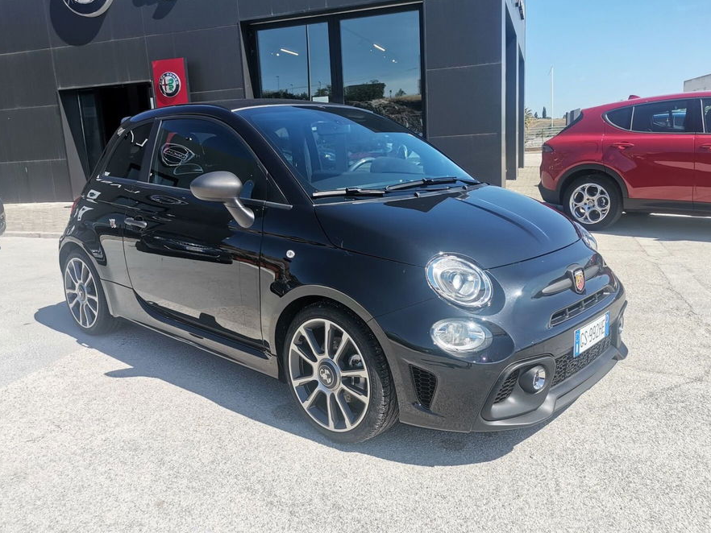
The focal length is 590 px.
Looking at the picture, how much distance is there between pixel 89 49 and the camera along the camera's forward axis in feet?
41.8

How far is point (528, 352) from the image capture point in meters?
2.52

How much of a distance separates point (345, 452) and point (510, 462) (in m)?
0.79

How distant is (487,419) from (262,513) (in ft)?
3.39

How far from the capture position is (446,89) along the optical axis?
10.6 metres

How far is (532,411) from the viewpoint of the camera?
2.60 metres

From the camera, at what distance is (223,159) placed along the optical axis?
3442mm

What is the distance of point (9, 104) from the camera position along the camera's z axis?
1355 centimetres

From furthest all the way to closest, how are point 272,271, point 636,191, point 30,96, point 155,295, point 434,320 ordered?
point 30,96
point 636,191
point 155,295
point 272,271
point 434,320

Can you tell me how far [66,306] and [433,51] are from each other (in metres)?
7.69

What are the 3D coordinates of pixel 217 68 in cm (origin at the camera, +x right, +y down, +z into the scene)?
(-283, -407, 1201)

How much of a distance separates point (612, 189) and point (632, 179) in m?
0.31

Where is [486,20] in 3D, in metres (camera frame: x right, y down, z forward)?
(2.24, -4.22, 10.12)

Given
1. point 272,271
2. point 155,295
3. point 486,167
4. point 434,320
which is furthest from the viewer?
point 486,167

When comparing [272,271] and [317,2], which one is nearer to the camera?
[272,271]

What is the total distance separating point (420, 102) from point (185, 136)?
7994 millimetres

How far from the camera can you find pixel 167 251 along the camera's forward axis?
3.66m

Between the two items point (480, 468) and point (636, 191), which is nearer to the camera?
point (480, 468)

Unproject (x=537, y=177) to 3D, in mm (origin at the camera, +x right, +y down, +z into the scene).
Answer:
(4629, -2268, 15063)

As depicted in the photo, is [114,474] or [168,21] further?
[168,21]

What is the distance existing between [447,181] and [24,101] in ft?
43.0

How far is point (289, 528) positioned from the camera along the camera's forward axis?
2.35 m

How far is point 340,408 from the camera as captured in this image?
9.54 ft
